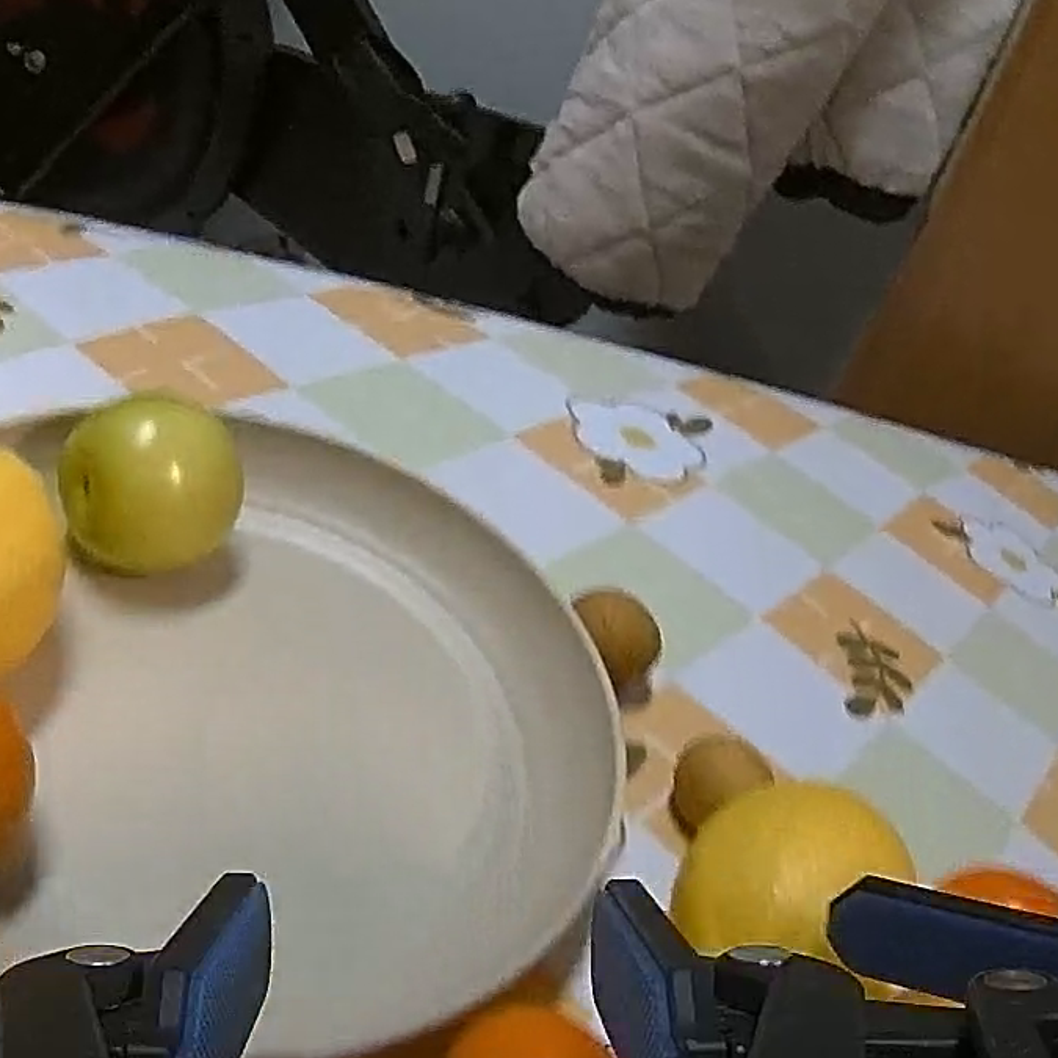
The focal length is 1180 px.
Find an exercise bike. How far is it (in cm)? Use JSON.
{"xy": [174, 24], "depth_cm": 104.2}
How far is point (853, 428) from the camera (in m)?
0.511
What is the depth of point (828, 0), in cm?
67.4
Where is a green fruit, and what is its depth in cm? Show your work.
Pixel: (151, 481)
Edges: (148, 392), (148, 577)
Apparent size = 577 − 392 = 185 px
True size ≈ 4.6 cm
Distance from the camera = focal length × true size / apparent size = 1180 × 4.6 / 185 = 29.3 cm
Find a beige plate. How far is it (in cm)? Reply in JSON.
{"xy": [394, 760], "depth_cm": 27.8}
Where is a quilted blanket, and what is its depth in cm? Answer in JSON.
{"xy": [786, 39], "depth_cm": 69.6}
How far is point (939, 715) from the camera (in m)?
0.365
